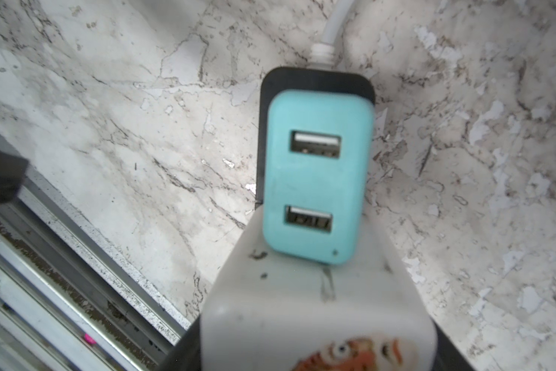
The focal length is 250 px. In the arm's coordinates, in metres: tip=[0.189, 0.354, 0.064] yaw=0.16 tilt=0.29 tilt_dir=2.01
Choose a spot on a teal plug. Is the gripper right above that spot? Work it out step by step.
Teal plug: at (318, 123)
Where the gripper would land: (312, 237)
Offset right in the image ≈ 0.006 m
Offset up in the image ≈ 0.066 m
Image right, in the arm's axes = (cos(yaw), sin(yaw)) = (cos(0.16), sin(0.16)) = (0.987, 0.159)
Image up, in the arm's axes = (-sin(yaw), cos(yaw)) = (-0.159, 0.987)
Move = offset right * image right + offset up * image up = 0.006 * (0.987, 0.159) + 0.066 * (-0.159, 0.987) = (-0.005, 0.066) m
Target = tip + move = (0.189, 0.354) + (-0.005, 0.066) = (0.184, 0.420) m
Distance to move = sqrt((-0.005)^2 + 0.066^2) = 0.066 m
Lined up (within 0.02 m)? 0.066 >= 0.02, so no
